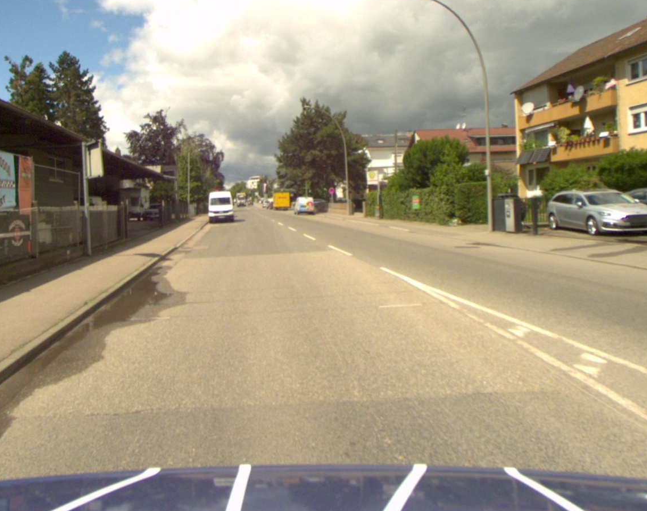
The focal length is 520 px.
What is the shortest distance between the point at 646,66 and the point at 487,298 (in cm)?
2809

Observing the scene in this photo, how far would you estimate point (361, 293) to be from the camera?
931cm

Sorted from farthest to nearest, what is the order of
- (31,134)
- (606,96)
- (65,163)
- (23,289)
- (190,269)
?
1. (606,96)
2. (65,163)
3. (31,134)
4. (190,269)
5. (23,289)

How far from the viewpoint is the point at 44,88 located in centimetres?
5910

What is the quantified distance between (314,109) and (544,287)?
165 feet

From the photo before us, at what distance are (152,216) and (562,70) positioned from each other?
31.7 meters

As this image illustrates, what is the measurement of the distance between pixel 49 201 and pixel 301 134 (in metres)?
34.4

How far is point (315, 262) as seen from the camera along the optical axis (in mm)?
13943

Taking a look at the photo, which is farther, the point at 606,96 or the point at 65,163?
the point at 606,96

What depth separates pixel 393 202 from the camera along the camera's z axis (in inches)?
1365

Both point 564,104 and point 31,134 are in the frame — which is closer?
point 31,134

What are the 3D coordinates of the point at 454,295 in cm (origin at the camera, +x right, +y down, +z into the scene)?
(204, 63, 906)

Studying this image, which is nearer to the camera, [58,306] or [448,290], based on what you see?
[58,306]

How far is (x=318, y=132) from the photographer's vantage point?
5621 cm

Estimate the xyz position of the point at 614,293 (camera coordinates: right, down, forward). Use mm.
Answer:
(4749, 570, 9679)

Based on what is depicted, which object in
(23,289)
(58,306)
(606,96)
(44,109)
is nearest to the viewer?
(58,306)

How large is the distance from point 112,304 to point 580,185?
98.1 ft

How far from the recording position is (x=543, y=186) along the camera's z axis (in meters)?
35.8

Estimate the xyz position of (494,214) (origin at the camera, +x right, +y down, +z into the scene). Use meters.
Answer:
(6.55, -1.74, 21.94)

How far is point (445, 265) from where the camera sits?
13145mm

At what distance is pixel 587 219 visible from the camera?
18798 mm

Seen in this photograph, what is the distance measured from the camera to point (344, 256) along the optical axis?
15.1 meters

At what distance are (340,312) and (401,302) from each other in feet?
3.74
